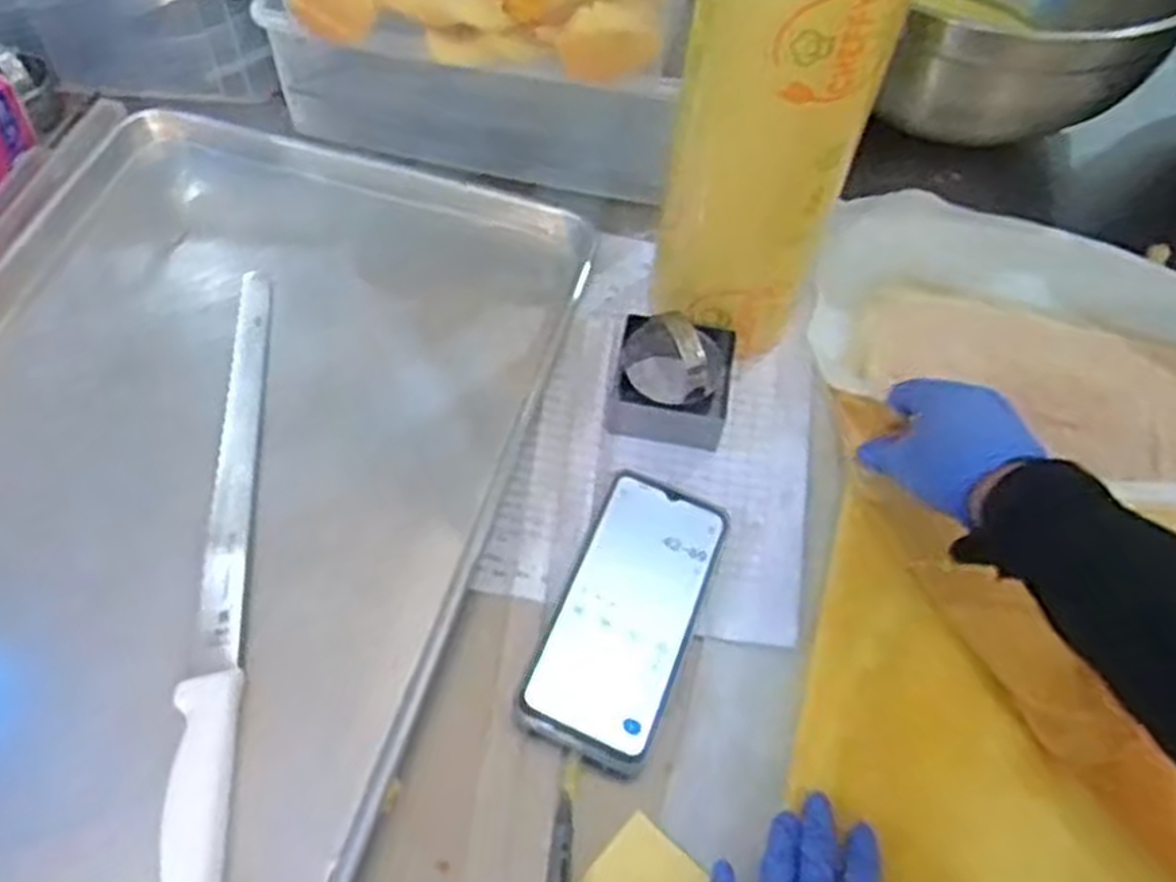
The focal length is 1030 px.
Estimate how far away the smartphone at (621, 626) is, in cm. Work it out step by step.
Edge pixels: (681, 492), (571, 752)
Actual span across the view: about 16.4 cm
Span in the image = sqrt((681 - 571)^2 + (752 - 492)^2) = 282 px
Depth = focal length * actual span / span in the image = 1030 * 16.4 / 282 = 59.9 cm
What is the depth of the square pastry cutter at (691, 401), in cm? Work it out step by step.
Edge pixels: (664, 317), (642, 440)
Actual span across the view: about 8.1 cm
Span in the image = sqrt((664 - 642)^2 + (440 - 317)^2) = 125 px
Depth = focal length * actual span / span in the image = 1030 * 8.1 / 125 = 66.7 cm
